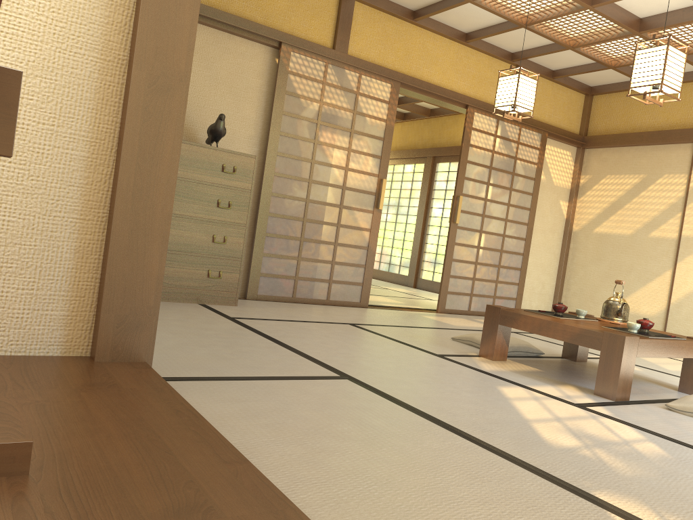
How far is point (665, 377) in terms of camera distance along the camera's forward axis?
4.25 m

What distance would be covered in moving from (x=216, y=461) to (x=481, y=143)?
19.2 ft

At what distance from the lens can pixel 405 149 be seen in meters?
10.6

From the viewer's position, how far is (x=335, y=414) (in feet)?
7.25

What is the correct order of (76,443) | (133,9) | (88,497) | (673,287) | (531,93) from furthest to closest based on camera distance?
(673,287)
(531,93)
(133,9)
(76,443)
(88,497)

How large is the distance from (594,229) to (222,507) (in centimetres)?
720

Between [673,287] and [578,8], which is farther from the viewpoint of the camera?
[673,287]

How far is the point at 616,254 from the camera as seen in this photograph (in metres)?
7.16

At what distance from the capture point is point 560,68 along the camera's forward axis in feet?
23.2

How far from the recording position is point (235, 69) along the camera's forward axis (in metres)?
5.12

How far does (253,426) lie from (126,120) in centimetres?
107

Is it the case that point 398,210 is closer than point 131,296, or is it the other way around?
point 131,296

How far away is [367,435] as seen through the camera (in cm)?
202

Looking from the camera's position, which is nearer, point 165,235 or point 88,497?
point 88,497

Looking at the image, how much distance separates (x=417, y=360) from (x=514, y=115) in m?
4.32

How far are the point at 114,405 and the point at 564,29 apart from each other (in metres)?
5.78

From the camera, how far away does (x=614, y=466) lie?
2072mm

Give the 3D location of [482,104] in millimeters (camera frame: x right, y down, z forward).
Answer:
(1501, -1710, 6607)

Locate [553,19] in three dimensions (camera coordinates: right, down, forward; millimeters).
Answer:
(1967, -2283, 5711)

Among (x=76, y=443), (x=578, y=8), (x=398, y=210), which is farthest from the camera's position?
(x=398, y=210)

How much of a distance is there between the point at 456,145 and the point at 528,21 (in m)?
3.99

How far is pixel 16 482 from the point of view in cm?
108

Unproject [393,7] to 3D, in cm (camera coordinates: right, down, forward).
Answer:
(46, -246, 584)
